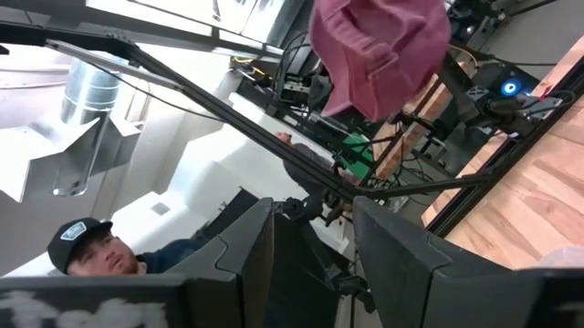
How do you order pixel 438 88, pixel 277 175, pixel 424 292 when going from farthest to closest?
pixel 277 175, pixel 438 88, pixel 424 292

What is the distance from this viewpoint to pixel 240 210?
138.84 inches

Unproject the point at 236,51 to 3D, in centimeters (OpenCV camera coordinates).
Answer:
(-50.0, -104.2, 277.6)

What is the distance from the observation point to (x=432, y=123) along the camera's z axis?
1659 mm

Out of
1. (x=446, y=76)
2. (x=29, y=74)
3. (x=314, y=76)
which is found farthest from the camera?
(x=29, y=74)

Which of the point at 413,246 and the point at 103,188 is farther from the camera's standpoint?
the point at 103,188

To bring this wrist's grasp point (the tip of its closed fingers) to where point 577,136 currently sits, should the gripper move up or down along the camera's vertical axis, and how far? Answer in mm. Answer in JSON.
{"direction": "up", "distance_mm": 69}

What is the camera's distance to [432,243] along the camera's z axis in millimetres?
69

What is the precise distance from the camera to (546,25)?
2865 millimetres

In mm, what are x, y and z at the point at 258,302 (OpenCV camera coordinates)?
(-8, 36, 76)

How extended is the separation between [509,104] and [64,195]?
2626 mm

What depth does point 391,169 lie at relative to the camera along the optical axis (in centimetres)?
177.9

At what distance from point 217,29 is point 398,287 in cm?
256.2

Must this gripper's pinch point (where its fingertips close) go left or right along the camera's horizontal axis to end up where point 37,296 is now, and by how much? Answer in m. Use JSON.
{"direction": "left", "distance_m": 0.040}

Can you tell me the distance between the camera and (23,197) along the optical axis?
5.940ft

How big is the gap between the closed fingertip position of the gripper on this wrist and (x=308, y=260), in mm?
3579

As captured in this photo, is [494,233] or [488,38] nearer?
[494,233]

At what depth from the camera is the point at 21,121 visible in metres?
2.186

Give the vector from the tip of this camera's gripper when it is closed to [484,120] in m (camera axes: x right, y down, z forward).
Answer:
(0.431, -0.114, 0.559)

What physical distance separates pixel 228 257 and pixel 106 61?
2.664ft

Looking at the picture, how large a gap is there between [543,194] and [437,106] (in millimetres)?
1231

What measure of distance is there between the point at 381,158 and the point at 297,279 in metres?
1.970

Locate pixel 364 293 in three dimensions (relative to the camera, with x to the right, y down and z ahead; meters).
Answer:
(0.224, 0.396, 0.891)

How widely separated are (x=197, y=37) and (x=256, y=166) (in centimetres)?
272.9

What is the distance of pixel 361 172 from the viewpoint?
2057 millimetres

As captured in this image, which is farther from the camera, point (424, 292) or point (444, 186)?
point (444, 186)

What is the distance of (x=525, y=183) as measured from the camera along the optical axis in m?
0.616
